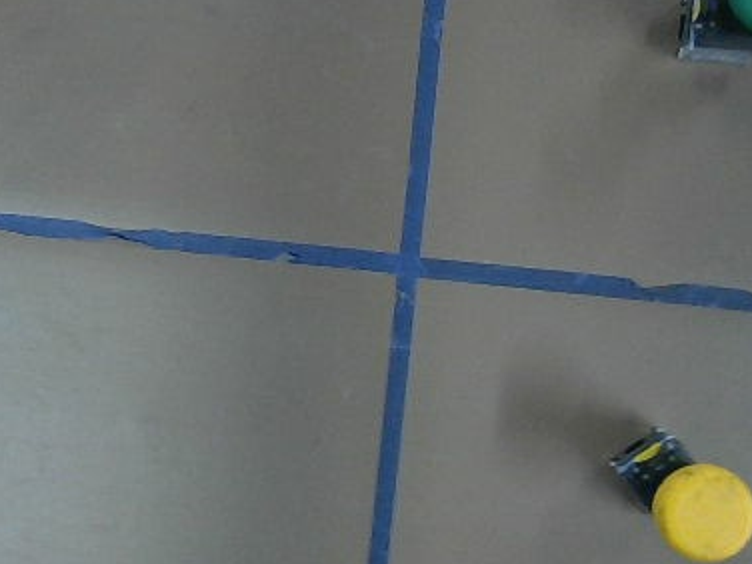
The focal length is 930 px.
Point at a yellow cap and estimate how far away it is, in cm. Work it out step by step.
Location: (705, 507)
Opposite edges: (670, 476), (740, 546)
Span in the image = √((740 − 670)² + (546 − 476)²) = 99 px
Real span ≈ 3.7 cm
Distance = focal length × real span ÷ span in the image = 930 × 3.7 ÷ 99 = 34.8 cm
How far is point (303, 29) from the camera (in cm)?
45.0
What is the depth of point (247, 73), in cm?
45.4
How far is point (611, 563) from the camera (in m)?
0.443
